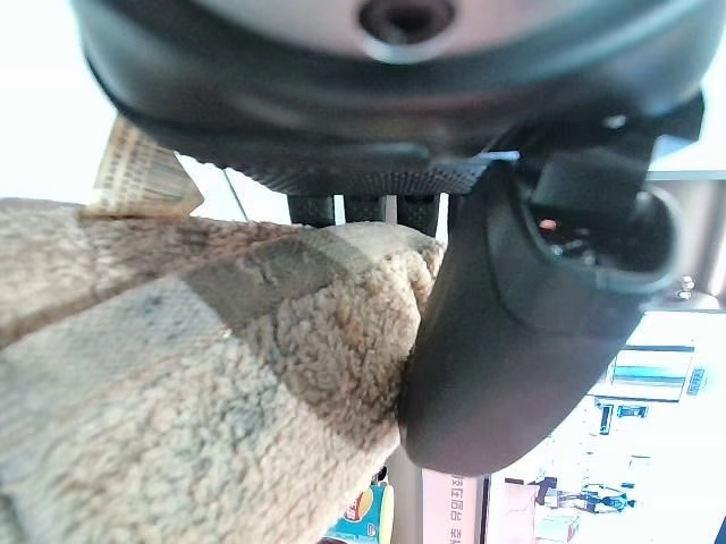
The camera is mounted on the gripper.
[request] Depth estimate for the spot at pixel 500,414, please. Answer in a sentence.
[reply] In this image, the depth of the spot at pixel 500,414 is roughly 7 centimeters.
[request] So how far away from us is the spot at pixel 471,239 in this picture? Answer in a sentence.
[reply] The spot at pixel 471,239 has a depth from the camera of 6 centimeters.
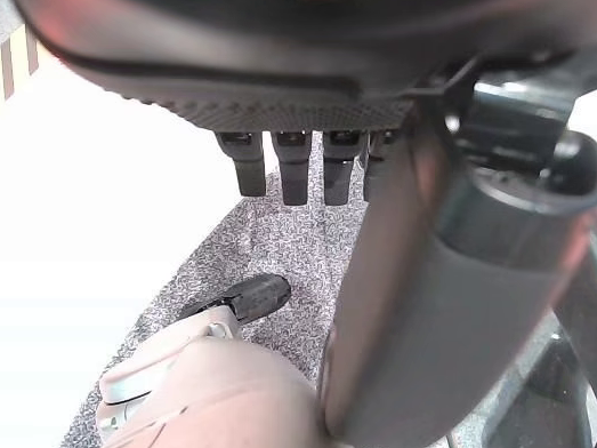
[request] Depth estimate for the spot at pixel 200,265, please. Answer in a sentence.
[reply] In this image, the depth of the spot at pixel 200,265 is roughly 61 centimeters.
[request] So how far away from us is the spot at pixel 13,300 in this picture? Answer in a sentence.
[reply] The spot at pixel 13,300 has a depth from the camera of 56 centimeters.
